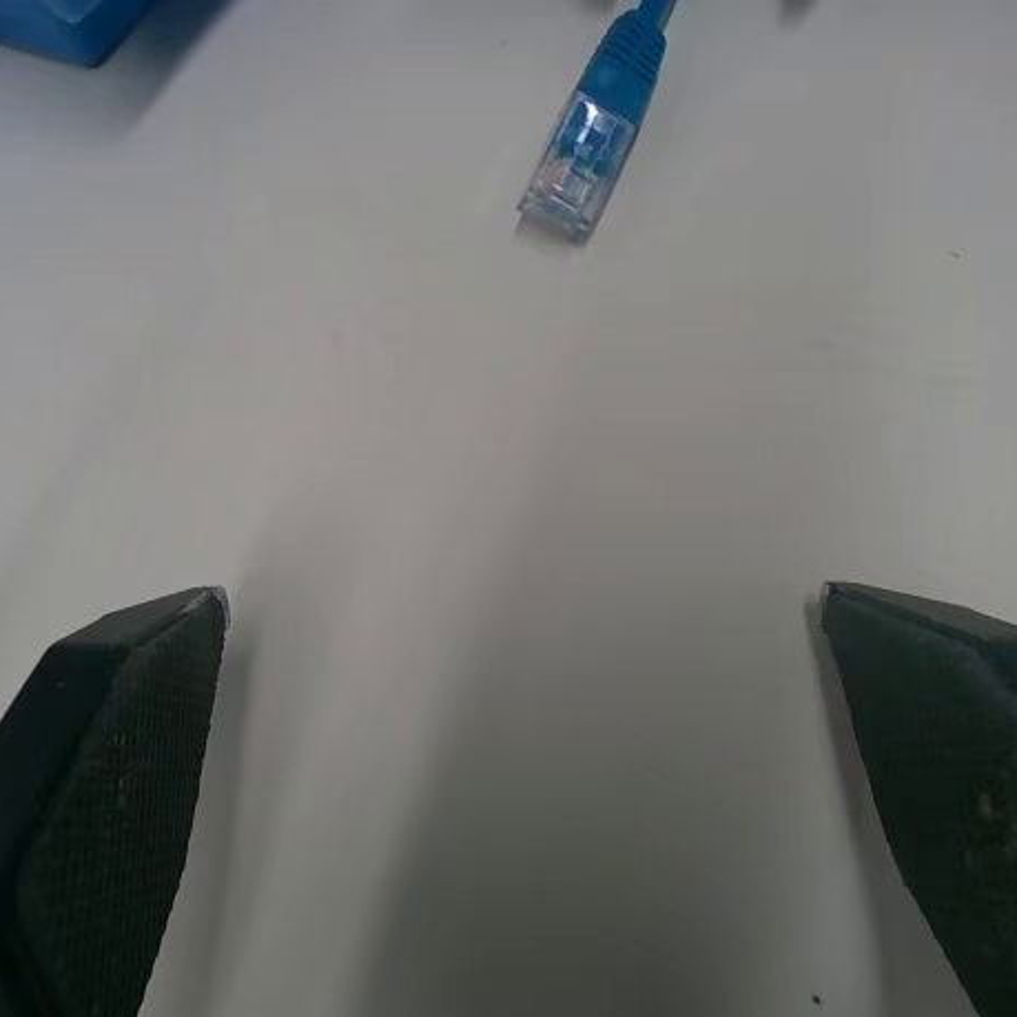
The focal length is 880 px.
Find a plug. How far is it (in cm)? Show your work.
Pixel: (590, 151)
Edge pixels: (570, 98), (638, 130)
Size in the image = √((638 − 570)² + (130 − 98)²) = 75 px
Actual size ≈ 1.2 cm
Distance from the camera = focal length × actual size ÷ size in the image = 880 × 1.2 ÷ 75 = 14.1 cm
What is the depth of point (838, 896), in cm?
9.0
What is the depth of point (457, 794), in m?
0.098
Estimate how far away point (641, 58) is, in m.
0.138
